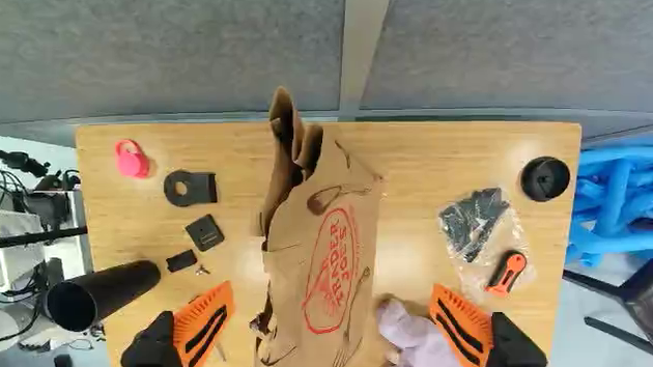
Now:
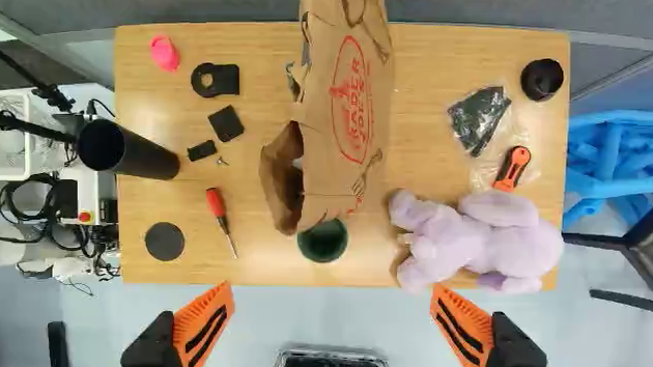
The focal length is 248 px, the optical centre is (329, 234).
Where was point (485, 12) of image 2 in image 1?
[486, 102]
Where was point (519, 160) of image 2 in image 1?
[514, 266]
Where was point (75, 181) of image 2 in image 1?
[59, 259]
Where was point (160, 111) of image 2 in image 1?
[133, 220]
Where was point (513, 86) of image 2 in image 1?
[512, 186]
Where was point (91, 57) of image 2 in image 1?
[58, 135]
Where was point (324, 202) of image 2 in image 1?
out of view
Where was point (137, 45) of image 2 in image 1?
[102, 148]
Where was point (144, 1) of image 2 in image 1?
[101, 104]
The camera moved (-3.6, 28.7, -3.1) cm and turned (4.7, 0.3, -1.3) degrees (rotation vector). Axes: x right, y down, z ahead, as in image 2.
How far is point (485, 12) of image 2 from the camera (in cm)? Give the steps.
Same point in image 1: (486, 102)
Lens distortion: too large to triangulate
Estimated depth ≈ 54.8 cm
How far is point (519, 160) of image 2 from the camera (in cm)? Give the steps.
Same point in image 1: (514, 266)
Lens distortion: small
With the camera's turn undone = (514, 266) rotated by (-4.7, -0.3, 1.3) degrees = (514, 291)
Shift in y = 291 - 160 = 131 px
Pixels from centre = 291 - 234 = 57 px
Depth = (focal length * move down - pixels from centre * move ahead) / shift = (248 * 28.7 - 57 * (-3.1)) / 131 = (7117.6 - (-176.7)) / 131 = 7294.3 / 131 = 55.7 cm
